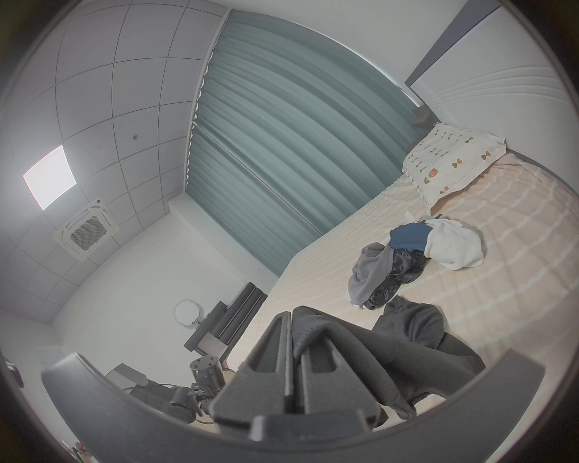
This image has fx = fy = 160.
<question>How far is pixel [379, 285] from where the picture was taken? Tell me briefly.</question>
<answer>Its depth is about 0.46 m.</answer>
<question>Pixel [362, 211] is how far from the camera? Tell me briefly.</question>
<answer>1.19 m.</answer>
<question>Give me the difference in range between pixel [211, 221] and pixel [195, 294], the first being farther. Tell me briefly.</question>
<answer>My estimate is 0.47 m.</answer>
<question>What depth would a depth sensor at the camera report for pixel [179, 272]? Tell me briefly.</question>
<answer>2.65 m from the camera.</answer>
